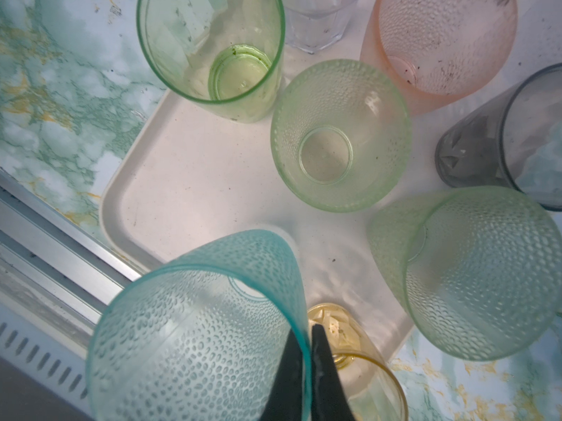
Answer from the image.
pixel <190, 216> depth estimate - 210 millimetres.
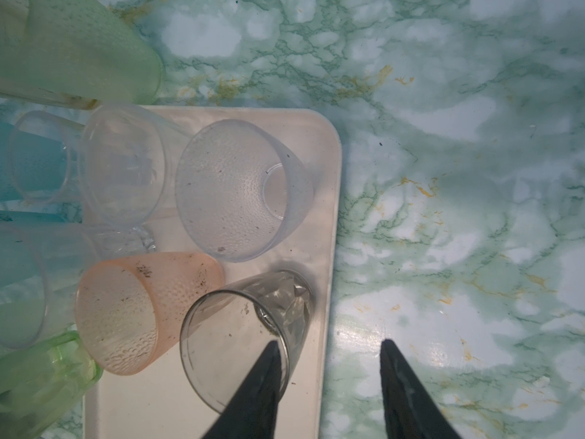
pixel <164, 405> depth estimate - 289 millimetres.
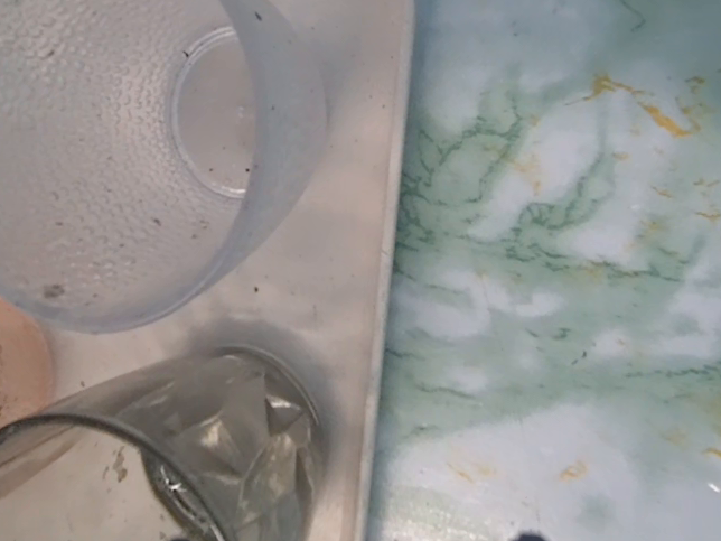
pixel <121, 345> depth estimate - 235 millimetres.
